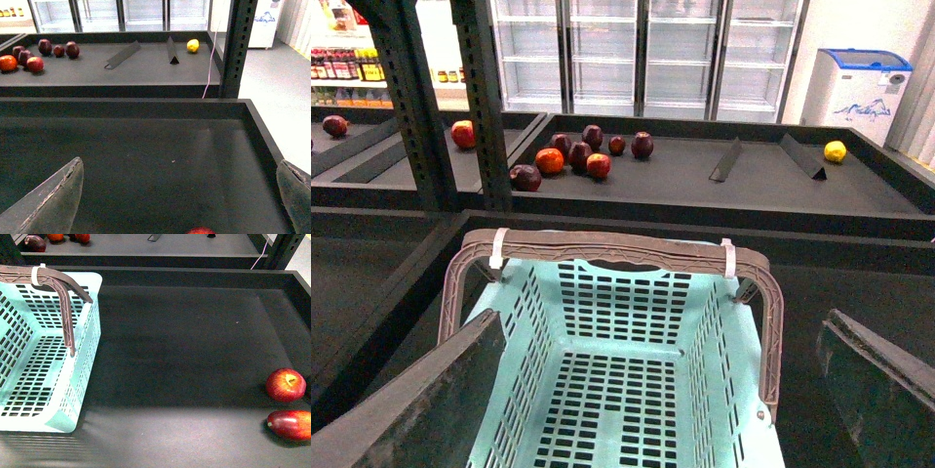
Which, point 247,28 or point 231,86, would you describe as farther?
point 231,86

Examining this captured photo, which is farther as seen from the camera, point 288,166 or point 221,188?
point 221,188

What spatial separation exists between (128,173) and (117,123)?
0.232m

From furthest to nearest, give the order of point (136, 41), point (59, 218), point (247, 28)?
point (136, 41), point (247, 28), point (59, 218)

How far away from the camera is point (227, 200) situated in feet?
1.792

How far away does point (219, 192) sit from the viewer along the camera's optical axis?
0.566m

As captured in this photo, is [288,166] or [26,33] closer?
[288,166]

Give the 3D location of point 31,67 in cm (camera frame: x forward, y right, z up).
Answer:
(115.0, -60.2, 24.1)

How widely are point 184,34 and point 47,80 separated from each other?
0.844 meters

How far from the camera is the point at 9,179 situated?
596mm

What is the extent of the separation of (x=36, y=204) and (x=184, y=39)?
150.7cm

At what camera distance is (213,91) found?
87.4 cm

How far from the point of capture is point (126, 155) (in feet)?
2.211

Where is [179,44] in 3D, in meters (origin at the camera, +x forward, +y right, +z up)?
(1.446, 0.146, 0.444)

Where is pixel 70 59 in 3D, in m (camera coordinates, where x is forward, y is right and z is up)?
(1.302, -0.466, 0.319)

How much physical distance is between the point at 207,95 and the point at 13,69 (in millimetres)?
977

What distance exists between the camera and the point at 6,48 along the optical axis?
1271 mm

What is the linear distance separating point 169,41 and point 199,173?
3.257 ft

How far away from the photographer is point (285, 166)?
93mm

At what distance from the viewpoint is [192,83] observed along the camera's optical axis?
2.878 ft

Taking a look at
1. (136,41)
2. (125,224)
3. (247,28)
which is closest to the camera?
(125,224)

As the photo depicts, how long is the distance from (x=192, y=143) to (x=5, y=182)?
0.504 metres

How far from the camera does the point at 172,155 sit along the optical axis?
67.2cm
